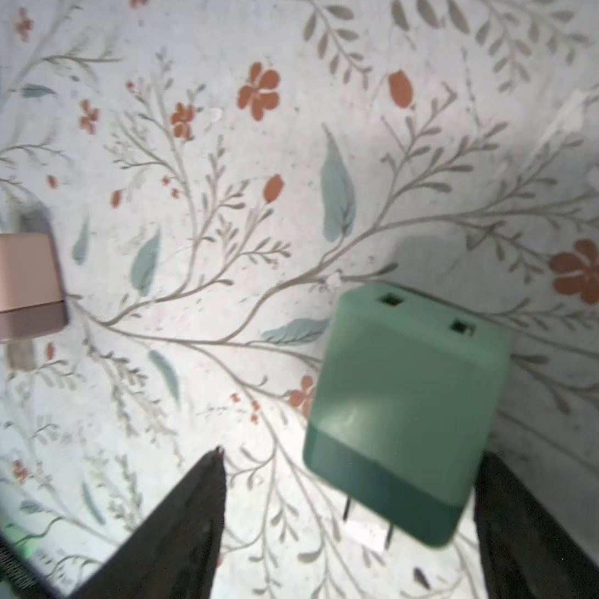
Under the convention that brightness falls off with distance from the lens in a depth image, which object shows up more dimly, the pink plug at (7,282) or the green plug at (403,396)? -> The pink plug
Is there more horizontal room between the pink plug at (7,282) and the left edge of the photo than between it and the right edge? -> No
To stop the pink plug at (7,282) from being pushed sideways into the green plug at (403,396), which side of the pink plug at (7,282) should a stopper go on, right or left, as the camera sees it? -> Right
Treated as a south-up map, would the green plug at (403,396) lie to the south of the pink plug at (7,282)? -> No
